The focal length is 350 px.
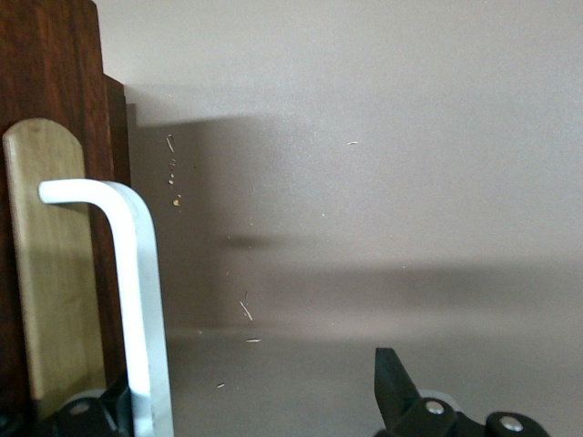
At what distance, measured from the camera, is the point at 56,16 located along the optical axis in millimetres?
140

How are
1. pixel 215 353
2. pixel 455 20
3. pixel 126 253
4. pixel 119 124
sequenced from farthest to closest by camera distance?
pixel 215 353, pixel 119 124, pixel 455 20, pixel 126 253

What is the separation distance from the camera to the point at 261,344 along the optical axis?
275 mm

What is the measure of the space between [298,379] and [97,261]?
188mm

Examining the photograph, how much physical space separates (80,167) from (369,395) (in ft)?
0.799

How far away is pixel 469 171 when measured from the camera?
0.242 metres

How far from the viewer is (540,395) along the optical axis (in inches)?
9.70

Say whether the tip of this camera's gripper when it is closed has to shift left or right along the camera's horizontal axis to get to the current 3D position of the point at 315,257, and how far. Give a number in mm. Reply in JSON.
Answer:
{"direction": "right", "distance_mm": 26}

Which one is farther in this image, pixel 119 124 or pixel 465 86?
pixel 119 124

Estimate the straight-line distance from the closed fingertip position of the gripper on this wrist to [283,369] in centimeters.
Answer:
12.1

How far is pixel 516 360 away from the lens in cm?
24.7

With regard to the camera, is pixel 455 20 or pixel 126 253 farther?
pixel 455 20

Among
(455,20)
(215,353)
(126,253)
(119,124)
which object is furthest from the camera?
(215,353)

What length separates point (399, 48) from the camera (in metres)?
0.243

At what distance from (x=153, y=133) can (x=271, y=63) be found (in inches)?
4.18

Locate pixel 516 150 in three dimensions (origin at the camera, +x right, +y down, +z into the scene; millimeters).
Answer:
(150, -49, 236)

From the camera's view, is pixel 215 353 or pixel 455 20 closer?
pixel 455 20

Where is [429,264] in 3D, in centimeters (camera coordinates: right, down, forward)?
(9.6, 3.0, 25.1)

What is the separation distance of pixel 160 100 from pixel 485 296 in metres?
0.280

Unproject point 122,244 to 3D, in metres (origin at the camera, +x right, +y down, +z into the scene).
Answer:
(-0.055, 0.007, 0.112)

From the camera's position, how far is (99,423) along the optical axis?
9.8 cm

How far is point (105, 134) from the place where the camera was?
6.18 inches

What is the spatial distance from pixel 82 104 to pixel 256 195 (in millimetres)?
137

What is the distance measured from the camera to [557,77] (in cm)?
22.9

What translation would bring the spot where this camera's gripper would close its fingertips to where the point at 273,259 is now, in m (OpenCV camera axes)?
(-0.005, -0.035, 0.104)

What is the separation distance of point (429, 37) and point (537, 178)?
0.121m

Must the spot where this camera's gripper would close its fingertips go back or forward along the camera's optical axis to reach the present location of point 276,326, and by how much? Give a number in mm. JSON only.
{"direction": "forward", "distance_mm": 108}
